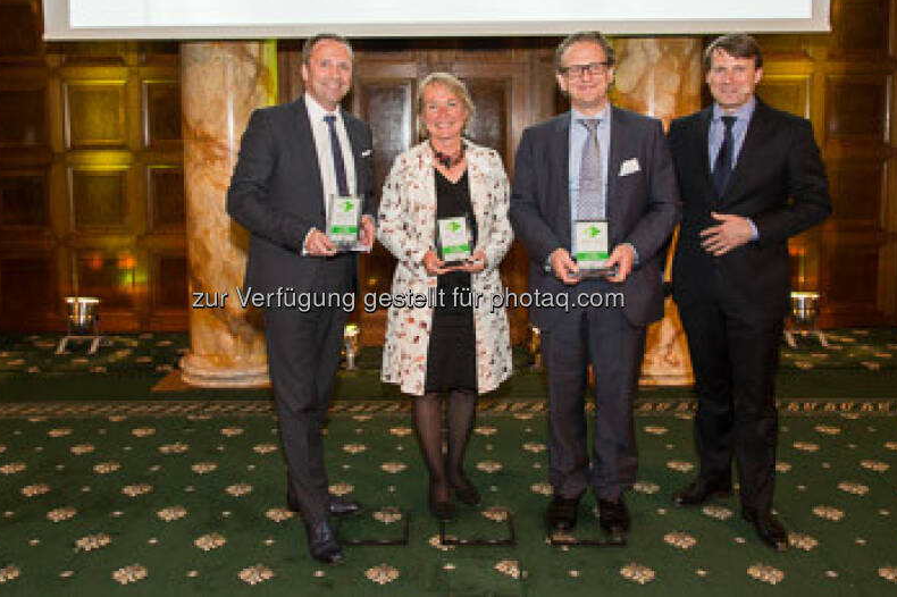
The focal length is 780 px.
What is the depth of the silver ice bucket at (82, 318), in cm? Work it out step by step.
Edges: (82, 296), (82, 335)
Real span: about 24.9 cm
Span in the image = 335 - 296 = 39 px
Distance = focal length * real span / span in the image = 780 * 24.9 / 39 = 498.0 cm
